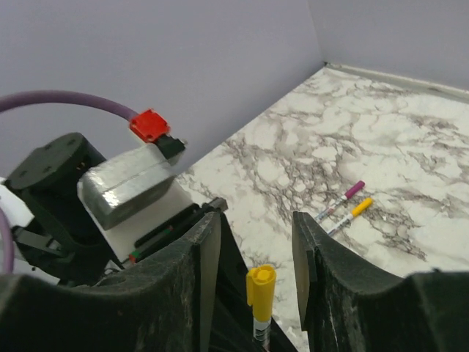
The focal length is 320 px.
If a cloth were dragged sideways across the view toward the left, which would be the final one it met, the purple cap located at (357, 187) or the yellow cap located at (261, 275)?
The yellow cap
Which way would you flick the purple cap located at (357, 187), right or left from the camera's view, to widen its gap to the yellow cap located at (261, 275)?
Right
To focus on the yellow cap located at (261, 275) instead of the purple cap located at (357, 187), should a photographer set the lens nearer or farther?
Nearer
